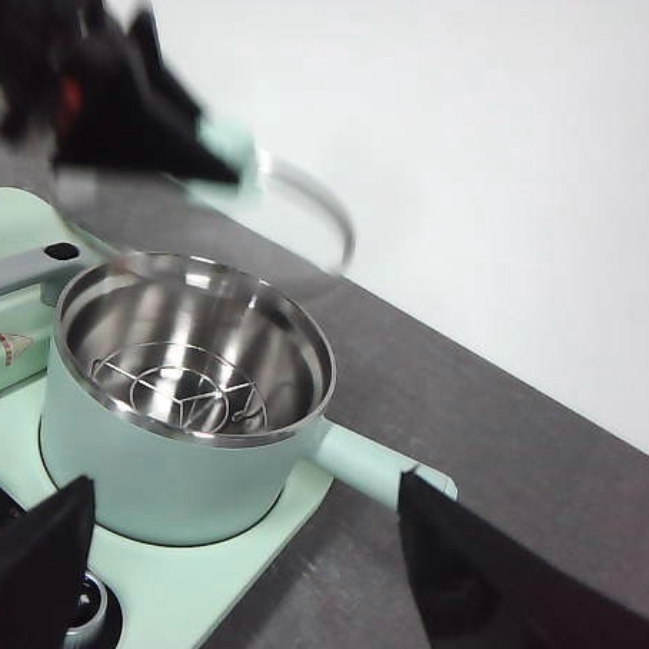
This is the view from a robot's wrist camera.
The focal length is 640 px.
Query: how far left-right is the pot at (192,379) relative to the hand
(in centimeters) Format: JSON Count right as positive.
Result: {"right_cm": -3.4}
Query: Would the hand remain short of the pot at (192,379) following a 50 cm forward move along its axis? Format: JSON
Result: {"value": false}
